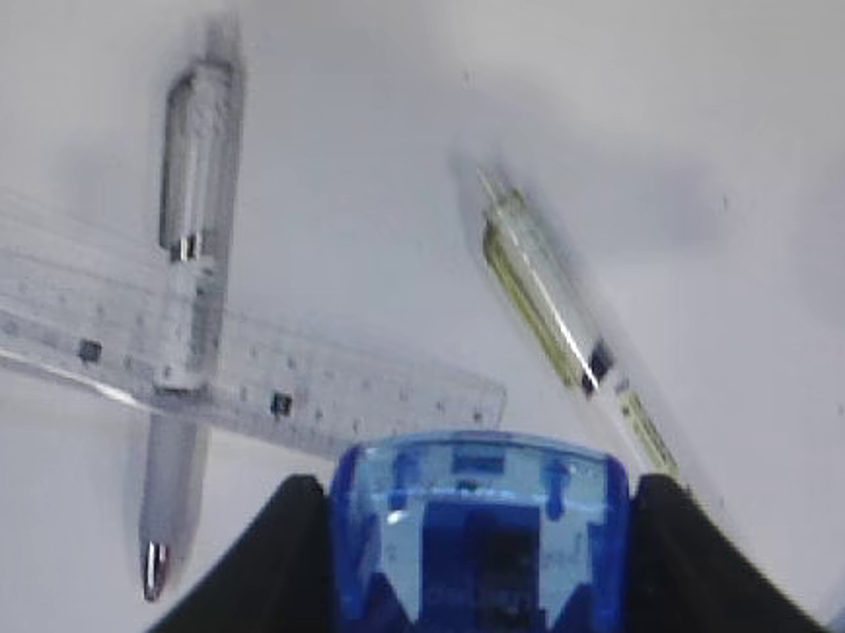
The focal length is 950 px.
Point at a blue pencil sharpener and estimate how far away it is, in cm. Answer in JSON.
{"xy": [477, 604], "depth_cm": 10.8}
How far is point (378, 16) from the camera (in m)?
0.252
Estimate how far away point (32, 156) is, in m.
0.262
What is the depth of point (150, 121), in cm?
25.8
